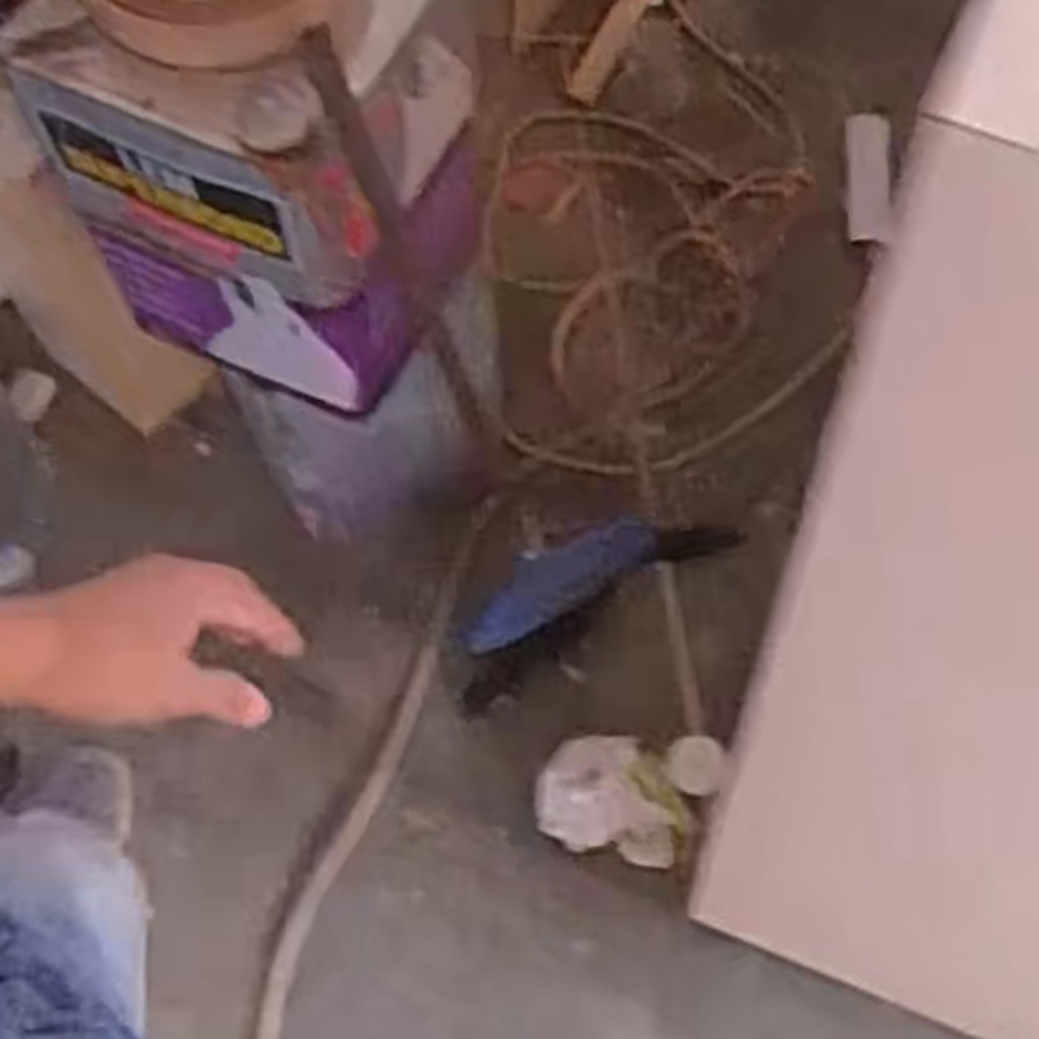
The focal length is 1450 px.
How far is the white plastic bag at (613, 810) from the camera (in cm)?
143.4
